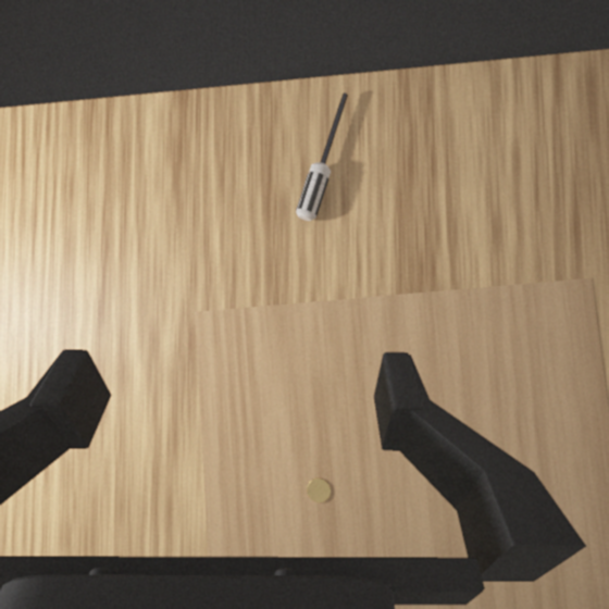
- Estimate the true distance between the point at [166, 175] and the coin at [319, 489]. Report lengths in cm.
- 31.6 cm.
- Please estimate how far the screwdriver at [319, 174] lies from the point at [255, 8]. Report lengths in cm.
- 104.1 cm.
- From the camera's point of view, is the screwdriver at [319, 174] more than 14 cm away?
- Yes.
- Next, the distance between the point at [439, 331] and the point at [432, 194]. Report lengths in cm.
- 11.7 cm.
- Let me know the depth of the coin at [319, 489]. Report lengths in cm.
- 33.2 cm.
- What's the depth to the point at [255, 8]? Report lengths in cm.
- 108.3 cm.
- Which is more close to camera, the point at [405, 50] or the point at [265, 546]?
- The point at [265, 546].
